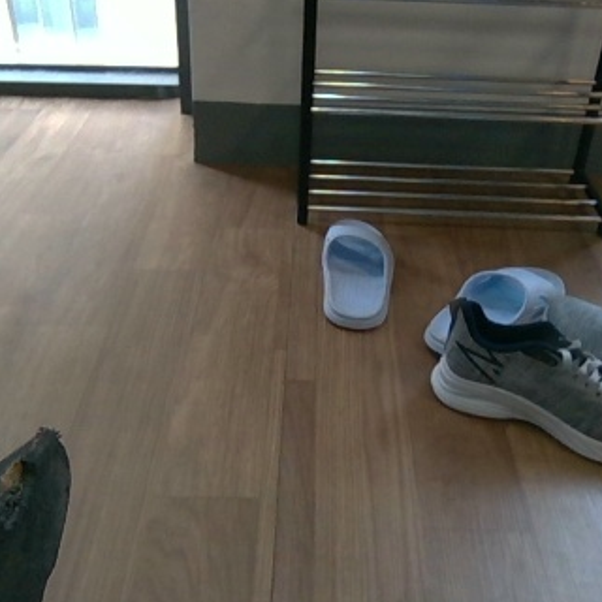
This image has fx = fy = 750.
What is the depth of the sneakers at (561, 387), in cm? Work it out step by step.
True size: about 10.0 cm
Edge pixels: (545, 431), (578, 341)
Apparent size = sqrt((578 - 545)^2 + (431 - 341)^2) = 96 px
Depth = focal length * true size / apparent size = 750 * 10.0 / 96 = 78.1 cm
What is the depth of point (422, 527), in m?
0.711
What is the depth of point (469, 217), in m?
1.221
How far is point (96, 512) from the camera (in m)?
0.722
